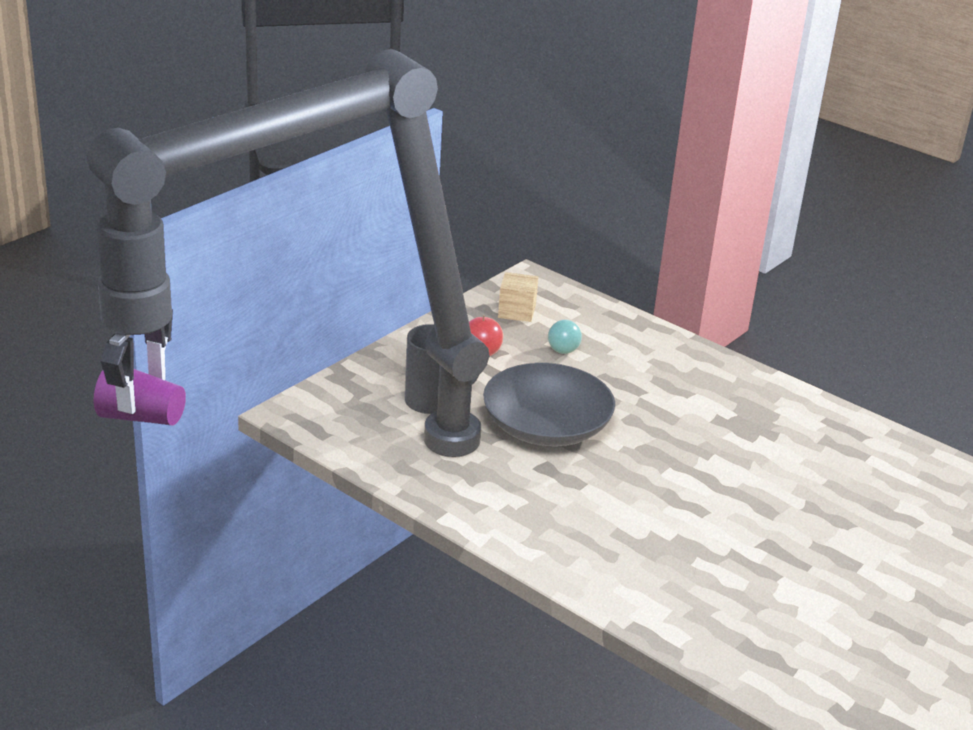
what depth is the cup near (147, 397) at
1.78 metres
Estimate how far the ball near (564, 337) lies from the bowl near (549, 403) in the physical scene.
0.15 metres
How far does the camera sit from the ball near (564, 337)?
2.37 metres
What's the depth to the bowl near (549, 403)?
2.27 metres
